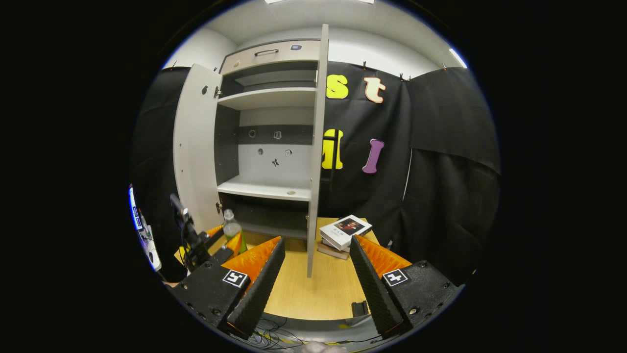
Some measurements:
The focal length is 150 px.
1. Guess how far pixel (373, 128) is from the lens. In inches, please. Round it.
37 in
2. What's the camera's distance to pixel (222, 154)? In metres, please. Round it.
0.61 m
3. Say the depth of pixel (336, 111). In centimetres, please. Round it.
90 cm
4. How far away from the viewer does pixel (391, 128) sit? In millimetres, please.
948 mm
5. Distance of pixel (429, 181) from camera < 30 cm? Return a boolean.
false
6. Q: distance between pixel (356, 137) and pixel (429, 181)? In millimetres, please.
656 mm
